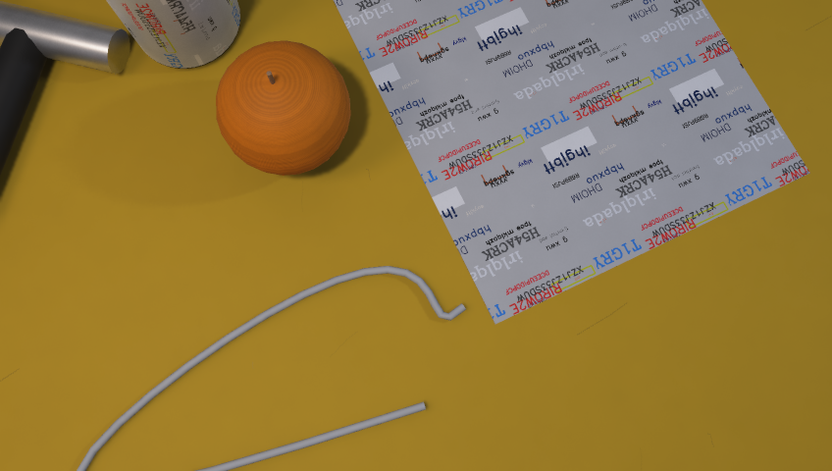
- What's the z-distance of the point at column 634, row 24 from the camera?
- Somewhere near 46.7cm.
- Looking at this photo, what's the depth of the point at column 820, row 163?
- Roughly 44.5cm.
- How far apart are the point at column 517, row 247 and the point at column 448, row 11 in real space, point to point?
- Somewhere around 15.7cm.
